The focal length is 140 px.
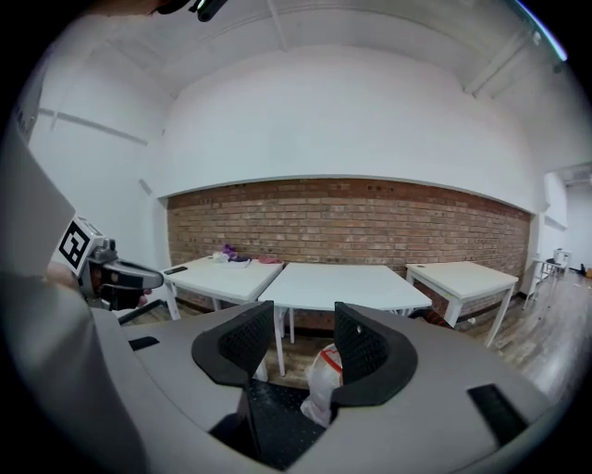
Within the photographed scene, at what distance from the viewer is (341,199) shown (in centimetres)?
104.5

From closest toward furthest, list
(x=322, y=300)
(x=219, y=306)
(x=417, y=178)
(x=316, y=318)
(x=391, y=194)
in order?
1. (x=322, y=300)
2. (x=417, y=178)
3. (x=391, y=194)
4. (x=316, y=318)
5. (x=219, y=306)

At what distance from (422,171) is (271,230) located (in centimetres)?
128.1

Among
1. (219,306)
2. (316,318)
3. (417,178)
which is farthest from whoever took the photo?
(219,306)

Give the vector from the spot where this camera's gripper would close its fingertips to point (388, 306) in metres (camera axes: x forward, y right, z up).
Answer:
(0.391, 0.357, -0.235)

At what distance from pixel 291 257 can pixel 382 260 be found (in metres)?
0.74

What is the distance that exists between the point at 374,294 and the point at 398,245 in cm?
62.5

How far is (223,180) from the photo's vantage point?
1.02 meters

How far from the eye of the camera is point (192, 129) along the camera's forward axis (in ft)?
3.30

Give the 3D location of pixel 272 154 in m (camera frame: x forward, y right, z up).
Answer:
(0.944, -0.234, 0.626)

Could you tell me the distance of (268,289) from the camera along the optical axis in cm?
67.9

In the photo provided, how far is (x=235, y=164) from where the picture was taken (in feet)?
3.25

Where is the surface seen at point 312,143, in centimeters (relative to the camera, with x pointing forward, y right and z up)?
(89.8, 6.0, 68.4)

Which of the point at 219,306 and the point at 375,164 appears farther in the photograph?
the point at 219,306

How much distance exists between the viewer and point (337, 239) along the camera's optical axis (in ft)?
3.55

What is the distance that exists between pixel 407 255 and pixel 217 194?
71.11 inches

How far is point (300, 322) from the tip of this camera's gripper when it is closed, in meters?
1.33

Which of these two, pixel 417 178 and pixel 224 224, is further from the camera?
pixel 224 224

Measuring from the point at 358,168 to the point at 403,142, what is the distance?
1.467 ft

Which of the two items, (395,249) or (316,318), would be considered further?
(316,318)

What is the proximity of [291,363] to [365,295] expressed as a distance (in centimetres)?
86.0

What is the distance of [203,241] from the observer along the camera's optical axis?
1.29 m

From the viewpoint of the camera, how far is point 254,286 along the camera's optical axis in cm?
67.4

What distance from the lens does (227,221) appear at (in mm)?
1223

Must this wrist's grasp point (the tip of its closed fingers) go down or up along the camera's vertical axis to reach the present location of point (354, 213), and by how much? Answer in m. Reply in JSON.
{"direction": "up", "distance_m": 0.242}

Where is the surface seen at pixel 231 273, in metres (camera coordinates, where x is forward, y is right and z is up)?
(0.838, -0.468, -0.233)

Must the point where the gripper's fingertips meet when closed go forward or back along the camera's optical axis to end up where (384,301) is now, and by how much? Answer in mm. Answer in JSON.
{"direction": "forward", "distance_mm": 434}
